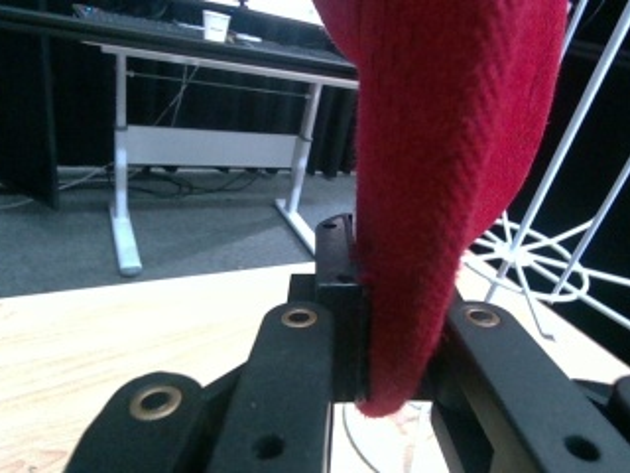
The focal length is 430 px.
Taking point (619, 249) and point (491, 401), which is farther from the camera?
point (619, 249)

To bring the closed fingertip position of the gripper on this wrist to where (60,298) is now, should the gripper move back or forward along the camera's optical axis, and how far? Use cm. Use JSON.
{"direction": "forward", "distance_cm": 33.9}

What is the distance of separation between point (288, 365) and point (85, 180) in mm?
2073

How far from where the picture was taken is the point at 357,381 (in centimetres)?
8.5

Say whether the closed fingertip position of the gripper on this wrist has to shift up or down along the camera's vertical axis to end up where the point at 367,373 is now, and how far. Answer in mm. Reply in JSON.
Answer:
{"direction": "down", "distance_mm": 25}

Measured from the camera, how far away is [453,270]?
71 millimetres

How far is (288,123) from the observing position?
7.389 feet

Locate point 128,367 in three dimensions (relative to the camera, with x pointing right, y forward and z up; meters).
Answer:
(-0.170, 0.394, -0.120)

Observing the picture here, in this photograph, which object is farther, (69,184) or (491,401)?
(69,184)

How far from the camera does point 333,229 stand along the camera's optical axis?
0.109 meters

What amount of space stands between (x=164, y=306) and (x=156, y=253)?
117.7 cm

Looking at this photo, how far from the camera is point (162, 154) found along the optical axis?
5.438 feet

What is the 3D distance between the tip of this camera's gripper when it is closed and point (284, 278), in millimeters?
464

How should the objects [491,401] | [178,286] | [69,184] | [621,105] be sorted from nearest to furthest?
[491,401] < [178,286] < [621,105] < [69,184]

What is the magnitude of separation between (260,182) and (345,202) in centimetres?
47.6

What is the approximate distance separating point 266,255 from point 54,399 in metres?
1.366

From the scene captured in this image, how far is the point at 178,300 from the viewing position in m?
0.487

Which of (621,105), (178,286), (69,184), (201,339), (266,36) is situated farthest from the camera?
(69,184)

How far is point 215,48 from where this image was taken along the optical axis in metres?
1.023

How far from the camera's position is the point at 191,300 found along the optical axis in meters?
0.493

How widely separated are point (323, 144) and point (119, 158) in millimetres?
1224

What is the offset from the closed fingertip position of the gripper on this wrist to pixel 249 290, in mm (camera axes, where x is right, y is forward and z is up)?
(-94, 420, -65)

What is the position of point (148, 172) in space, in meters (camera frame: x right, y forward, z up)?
(-0.810, 2.100, 0.312)

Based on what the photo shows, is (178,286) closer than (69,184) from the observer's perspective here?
Yes

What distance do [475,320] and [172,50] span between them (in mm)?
1066

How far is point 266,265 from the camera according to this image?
1.661m

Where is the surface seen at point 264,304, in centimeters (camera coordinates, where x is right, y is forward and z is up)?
(-6.0, 51.5, -8.1)
